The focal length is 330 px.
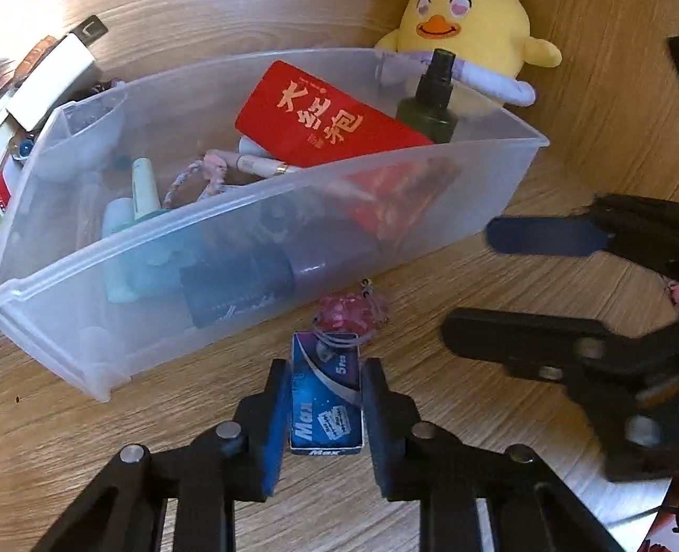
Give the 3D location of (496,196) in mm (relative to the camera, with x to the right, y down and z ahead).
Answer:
(91, -47, 169)

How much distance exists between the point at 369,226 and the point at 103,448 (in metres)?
0.146

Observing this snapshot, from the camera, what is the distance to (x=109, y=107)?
0.147 meters

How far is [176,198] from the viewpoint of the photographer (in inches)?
7.17

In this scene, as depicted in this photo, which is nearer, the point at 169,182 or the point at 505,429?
the point at 505,429

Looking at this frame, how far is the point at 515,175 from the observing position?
6.38 inches

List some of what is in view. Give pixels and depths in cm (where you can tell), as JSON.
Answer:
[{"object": "clear plastic bin", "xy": [80, 284]}, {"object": "red packet", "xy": [323, 121], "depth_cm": 16.8}, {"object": "pink trinket", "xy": [352, 313], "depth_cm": 14.4}, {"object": "green spray bottle", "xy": [431, 102], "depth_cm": 17.8}, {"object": "yellow plush chick", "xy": [465, 26], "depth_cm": 22.0}]

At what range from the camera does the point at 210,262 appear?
9.3 centimetres

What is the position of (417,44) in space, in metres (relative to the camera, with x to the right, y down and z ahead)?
(0.079, -0.232, 0.259)

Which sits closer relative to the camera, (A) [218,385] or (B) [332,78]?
(A) [218,385]

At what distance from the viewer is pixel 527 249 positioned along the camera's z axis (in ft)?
0.440

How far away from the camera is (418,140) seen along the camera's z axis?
0.467ft

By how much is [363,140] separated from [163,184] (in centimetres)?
13.9

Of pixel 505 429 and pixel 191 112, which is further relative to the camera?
pixel 191 112

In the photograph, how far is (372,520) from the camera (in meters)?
0.095

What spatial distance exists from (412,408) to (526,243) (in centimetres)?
9.7

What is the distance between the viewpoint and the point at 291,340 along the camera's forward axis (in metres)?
0.139

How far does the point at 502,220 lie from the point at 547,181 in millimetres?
198
